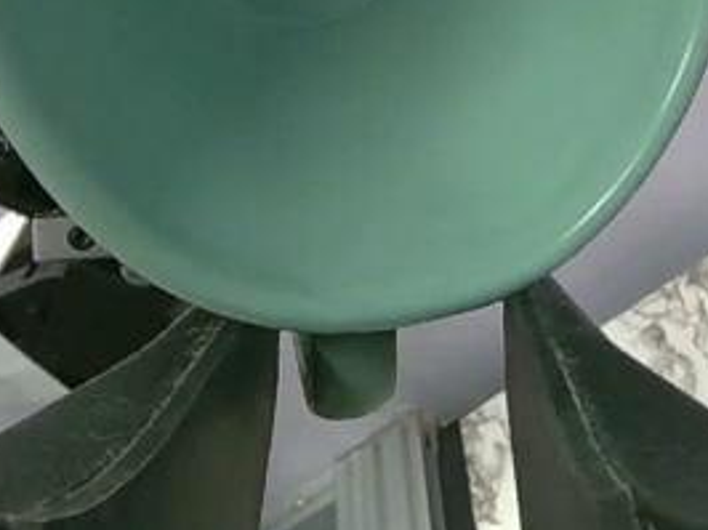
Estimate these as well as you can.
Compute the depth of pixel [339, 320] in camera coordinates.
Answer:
That's 11.8cm.
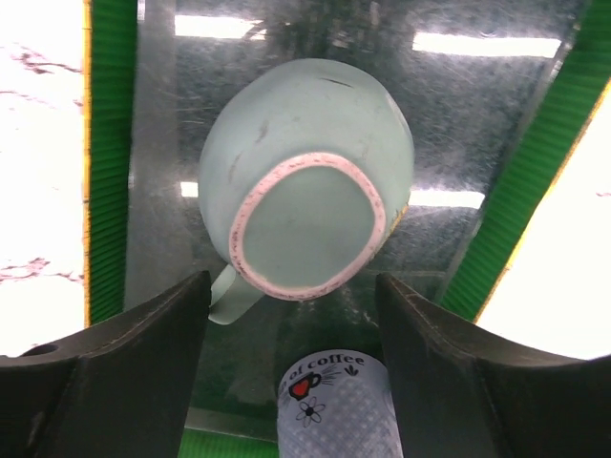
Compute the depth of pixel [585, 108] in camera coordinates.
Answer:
That's 13.8cm.
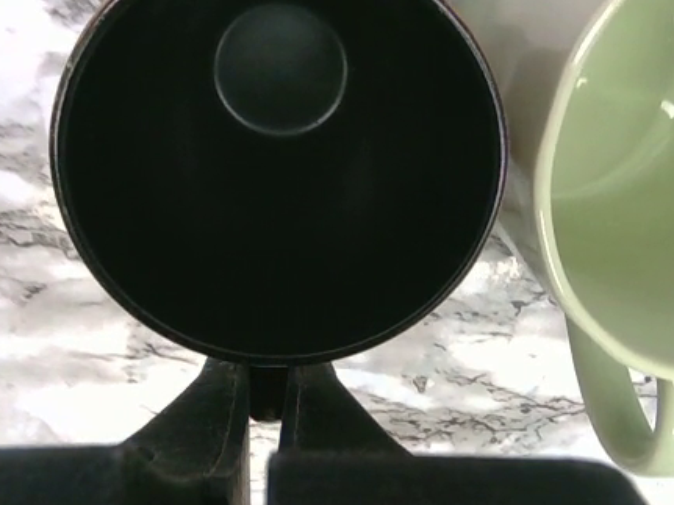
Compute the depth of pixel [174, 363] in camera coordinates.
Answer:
That's 20.3cm.
